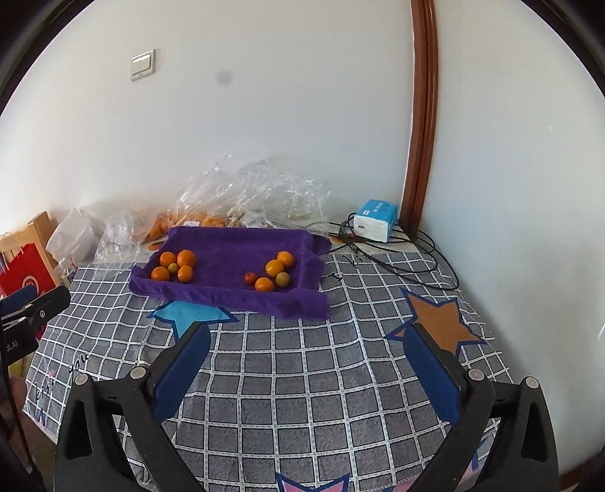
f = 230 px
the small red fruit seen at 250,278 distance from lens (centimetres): 41.3
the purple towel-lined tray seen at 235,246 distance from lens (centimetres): 52.1
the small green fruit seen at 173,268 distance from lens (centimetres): 42.3
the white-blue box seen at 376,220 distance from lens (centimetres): 53.7
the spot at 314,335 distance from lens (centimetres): 33.4
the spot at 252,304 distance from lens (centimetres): 36.6
